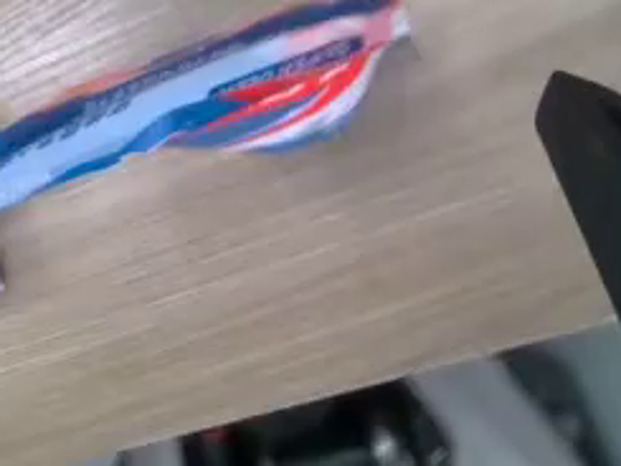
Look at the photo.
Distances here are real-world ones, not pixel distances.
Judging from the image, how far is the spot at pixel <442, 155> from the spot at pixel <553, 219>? About 5.3cm apart.
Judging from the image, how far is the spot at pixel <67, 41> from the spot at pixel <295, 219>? About 14.6cm apart.
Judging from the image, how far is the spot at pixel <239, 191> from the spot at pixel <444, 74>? About 10.7cm apart.
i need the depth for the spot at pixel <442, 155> Roughly 38.4cm from the viewpoint.
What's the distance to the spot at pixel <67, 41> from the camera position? 40.3cm.
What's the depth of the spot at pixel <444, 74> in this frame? 37.8cm from the camera.
